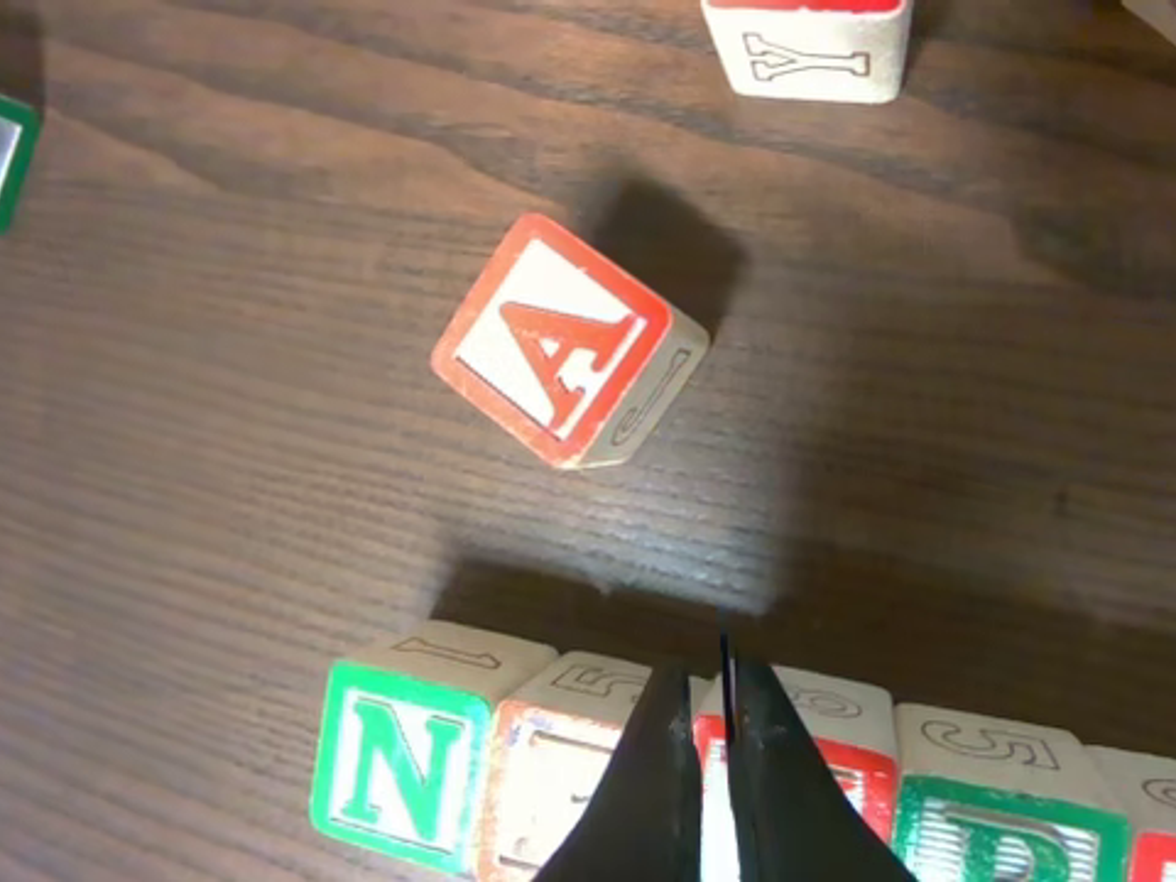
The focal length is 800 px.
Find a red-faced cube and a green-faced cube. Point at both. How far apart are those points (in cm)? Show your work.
Red-faced cube: pixel (817, 50), depth: about 12.4 cm
Green-faced cube: pixel (1008, 817), depth: about 10.7 cm
Gap in the image plane: about 11.4 cm
Depth gap = 12.4 - 10.7 = 1.7 cm
Distance = sqrt(gap in the image plane^2 + depth gap^2) = sqrt(11.4^2 + 1.7^2) = 11.5 cm
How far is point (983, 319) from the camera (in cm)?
13.7
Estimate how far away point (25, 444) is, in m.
0.181
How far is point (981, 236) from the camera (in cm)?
13.7
